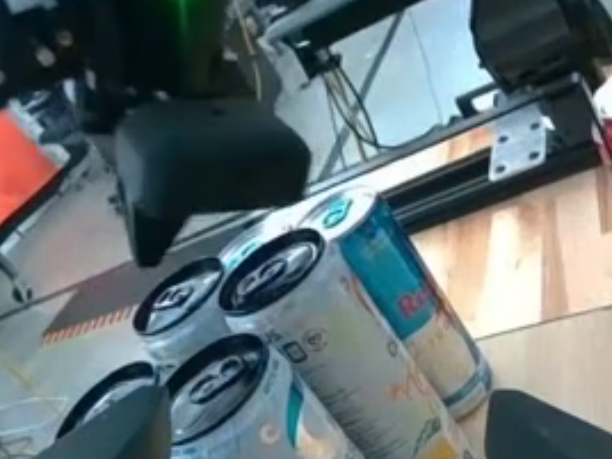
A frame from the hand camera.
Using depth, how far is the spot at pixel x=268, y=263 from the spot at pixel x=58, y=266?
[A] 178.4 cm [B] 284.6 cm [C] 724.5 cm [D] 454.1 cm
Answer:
D
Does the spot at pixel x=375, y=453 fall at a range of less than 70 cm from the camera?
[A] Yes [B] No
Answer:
A
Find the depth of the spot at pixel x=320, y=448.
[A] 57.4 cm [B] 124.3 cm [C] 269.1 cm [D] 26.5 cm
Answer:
D
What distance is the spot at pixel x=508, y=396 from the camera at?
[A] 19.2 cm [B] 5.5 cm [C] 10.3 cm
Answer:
C
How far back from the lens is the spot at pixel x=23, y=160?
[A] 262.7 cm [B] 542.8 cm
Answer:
B
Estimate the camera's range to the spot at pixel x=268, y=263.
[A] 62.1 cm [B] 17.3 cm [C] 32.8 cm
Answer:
C
